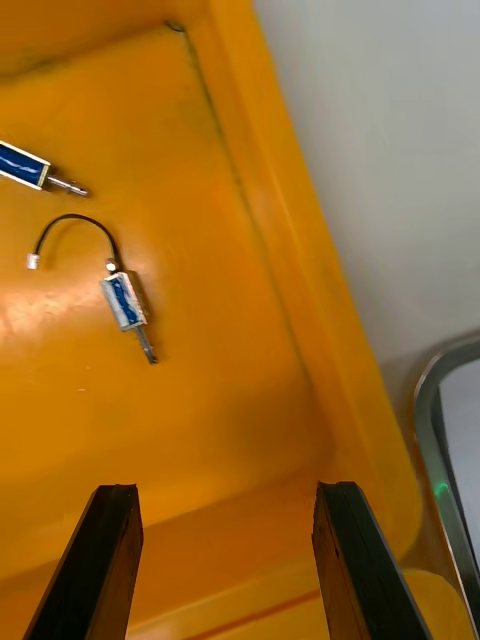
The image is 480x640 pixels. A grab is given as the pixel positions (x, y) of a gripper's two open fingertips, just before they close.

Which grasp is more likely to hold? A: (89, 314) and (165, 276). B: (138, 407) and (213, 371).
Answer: A

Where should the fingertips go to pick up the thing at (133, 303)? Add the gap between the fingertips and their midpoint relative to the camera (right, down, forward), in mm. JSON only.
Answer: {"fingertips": [[107, 333], [167, 305]], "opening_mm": 38, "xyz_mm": [-53, 5, 223]}

